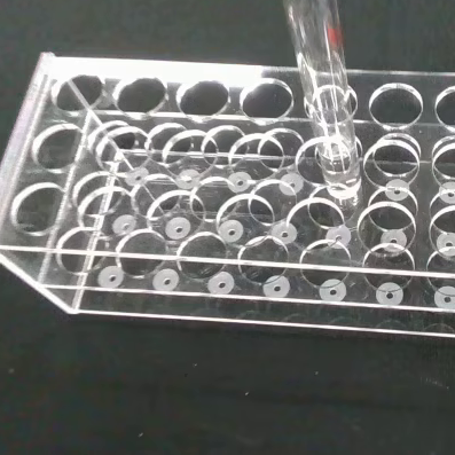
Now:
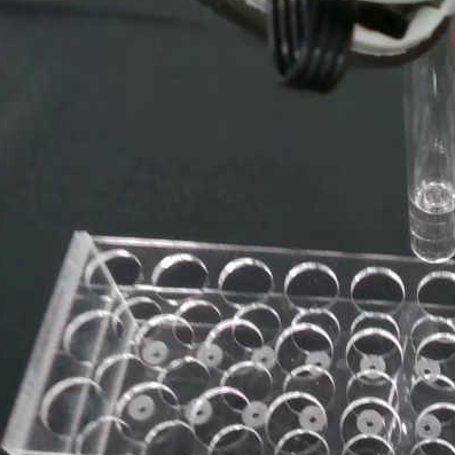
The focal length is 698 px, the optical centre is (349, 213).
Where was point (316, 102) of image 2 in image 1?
out of view
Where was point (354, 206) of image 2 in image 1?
hidden
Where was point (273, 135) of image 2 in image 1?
out of view
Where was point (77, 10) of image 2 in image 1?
out of view
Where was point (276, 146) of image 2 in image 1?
out of view
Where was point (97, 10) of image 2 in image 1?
out of view
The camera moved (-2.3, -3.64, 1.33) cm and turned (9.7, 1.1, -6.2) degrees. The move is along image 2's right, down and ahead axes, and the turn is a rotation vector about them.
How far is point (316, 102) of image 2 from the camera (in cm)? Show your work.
In image 1: out of view, so can't triangulate
Estimated depth ≈ 40.6 cm
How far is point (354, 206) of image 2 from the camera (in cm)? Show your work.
In image 1: hidden, so can't triangulate
Estimated depth ≈ 36.2 cm
